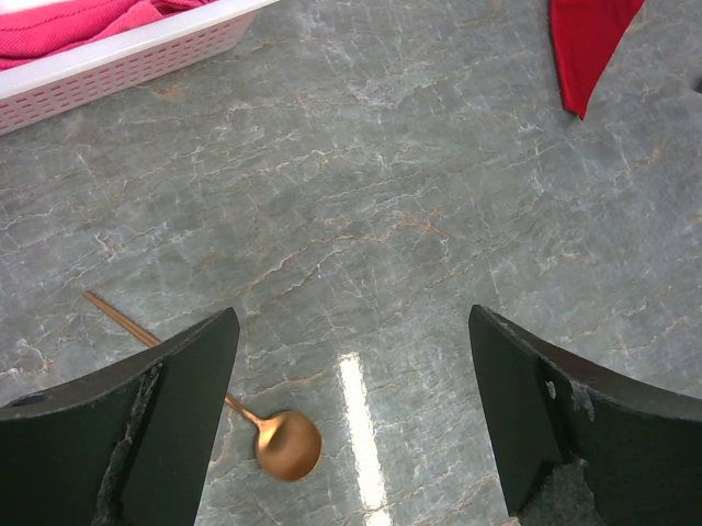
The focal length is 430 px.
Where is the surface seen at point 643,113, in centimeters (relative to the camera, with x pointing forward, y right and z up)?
(55.4, 37.3, 19.8)

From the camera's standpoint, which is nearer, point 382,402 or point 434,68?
point 382,402

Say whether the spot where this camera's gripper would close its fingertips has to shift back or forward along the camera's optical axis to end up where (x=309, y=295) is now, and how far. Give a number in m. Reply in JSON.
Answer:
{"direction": "forward", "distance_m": 0.217}

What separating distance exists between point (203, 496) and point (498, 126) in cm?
44.8

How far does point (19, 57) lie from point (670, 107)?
71.1 centimetres

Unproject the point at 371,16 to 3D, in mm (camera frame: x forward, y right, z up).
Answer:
(442, 15, 257)

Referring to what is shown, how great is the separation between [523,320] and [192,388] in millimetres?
386

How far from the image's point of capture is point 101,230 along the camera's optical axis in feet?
1.061

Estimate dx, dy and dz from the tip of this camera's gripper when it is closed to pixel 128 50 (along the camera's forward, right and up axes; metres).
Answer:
(0.102, -0.133, 0.145)

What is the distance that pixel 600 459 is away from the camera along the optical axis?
0.069 m

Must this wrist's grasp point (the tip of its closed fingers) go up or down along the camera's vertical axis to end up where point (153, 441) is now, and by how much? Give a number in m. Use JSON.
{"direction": "down", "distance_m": 0.018}

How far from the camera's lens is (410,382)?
1.250ft

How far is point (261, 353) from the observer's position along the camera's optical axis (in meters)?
0.345

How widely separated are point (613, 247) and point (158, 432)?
0.527 meters

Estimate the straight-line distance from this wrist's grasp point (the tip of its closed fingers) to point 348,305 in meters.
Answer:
0.227

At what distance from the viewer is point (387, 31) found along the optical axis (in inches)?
17.52

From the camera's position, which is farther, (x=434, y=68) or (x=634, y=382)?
(x=434, y=68)

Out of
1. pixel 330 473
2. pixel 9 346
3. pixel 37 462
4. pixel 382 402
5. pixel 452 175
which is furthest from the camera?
pixel 452 175

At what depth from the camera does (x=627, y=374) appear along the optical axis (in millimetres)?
464

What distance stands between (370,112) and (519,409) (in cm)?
36.7

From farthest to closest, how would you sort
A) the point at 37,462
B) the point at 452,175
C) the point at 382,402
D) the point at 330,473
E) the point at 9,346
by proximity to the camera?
the point at 452,175
the point at 382,402
the point at 330,473
the point at 9,346
the point at 37,462

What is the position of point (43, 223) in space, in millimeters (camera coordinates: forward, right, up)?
(312, -230, 31)

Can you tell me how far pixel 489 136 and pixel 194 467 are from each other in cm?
44.2

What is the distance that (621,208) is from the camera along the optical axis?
0.508 metres

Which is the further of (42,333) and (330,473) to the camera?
(330,473)

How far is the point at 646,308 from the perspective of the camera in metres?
0.491

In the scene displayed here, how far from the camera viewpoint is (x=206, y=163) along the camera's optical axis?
0.359 m
